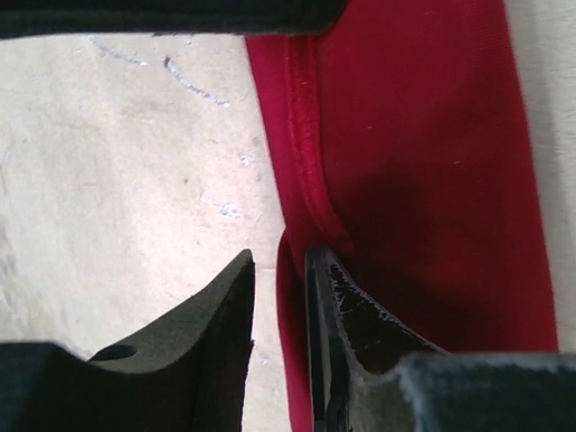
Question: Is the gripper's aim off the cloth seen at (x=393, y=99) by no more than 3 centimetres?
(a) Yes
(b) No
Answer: b

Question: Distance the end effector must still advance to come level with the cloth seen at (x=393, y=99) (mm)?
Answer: 17 millimetres

